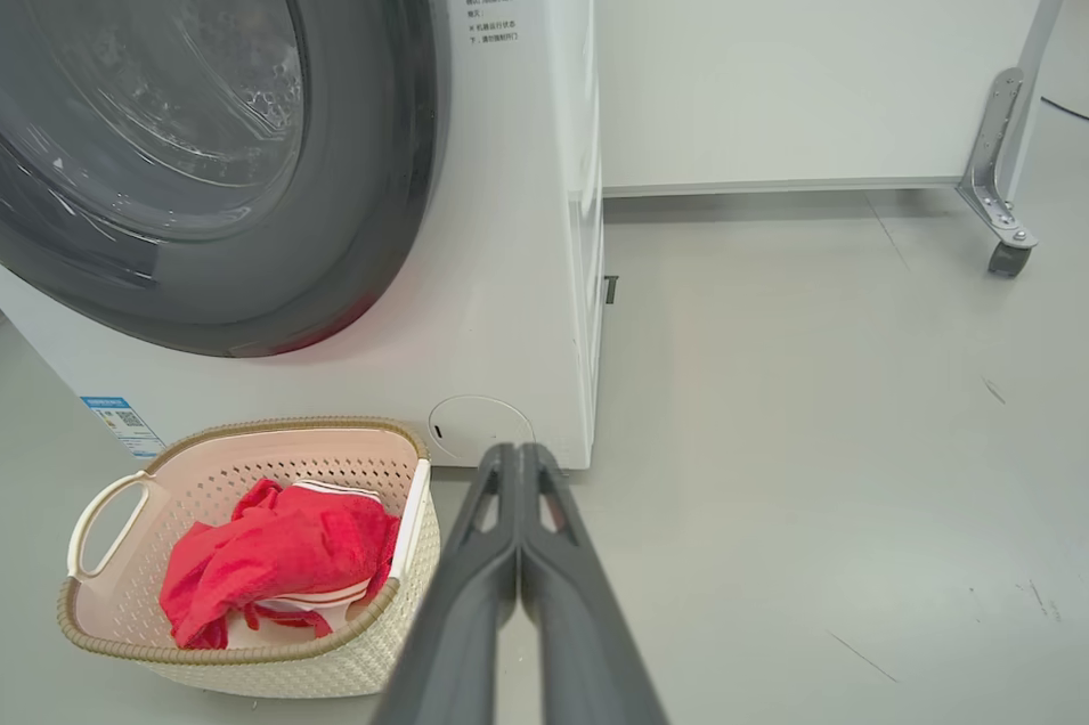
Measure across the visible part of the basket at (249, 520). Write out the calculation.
Real size ≈ 23.4 cm
Edge pixels: (249, 424), (249, 694)
Size in the image = 694 - 424 = 270 px
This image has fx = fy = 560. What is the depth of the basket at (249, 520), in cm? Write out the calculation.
Distance = focal length * real size / size in the image = 560 * 23.4 / 270 = 48.5 cm
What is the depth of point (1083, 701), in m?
0.39
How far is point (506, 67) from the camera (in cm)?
32.3
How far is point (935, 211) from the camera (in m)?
0.90
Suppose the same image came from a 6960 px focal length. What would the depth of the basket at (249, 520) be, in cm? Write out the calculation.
Distance = focal length * real size / size in the image = 6960 * 23.4 / 270 = 603.2 cm
